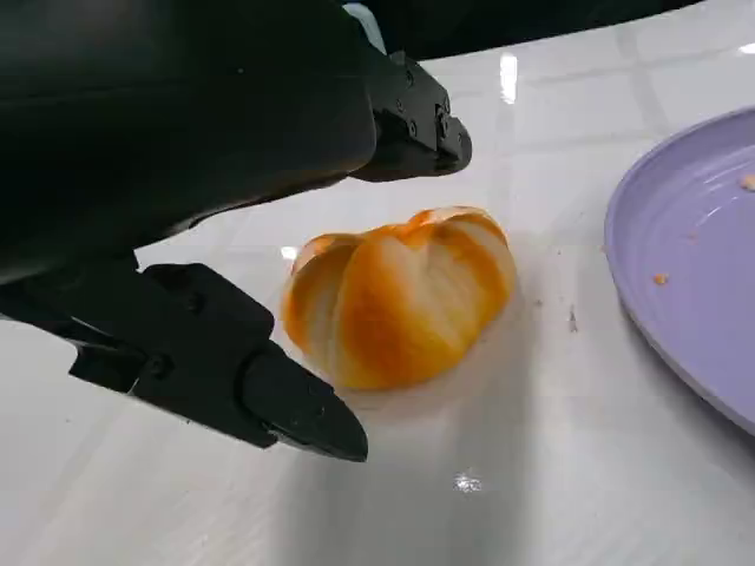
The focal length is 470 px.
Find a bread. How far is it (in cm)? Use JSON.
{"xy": [389, 303], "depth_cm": 16.5}
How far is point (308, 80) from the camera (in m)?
0.076
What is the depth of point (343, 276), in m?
0.169
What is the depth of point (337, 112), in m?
0.080
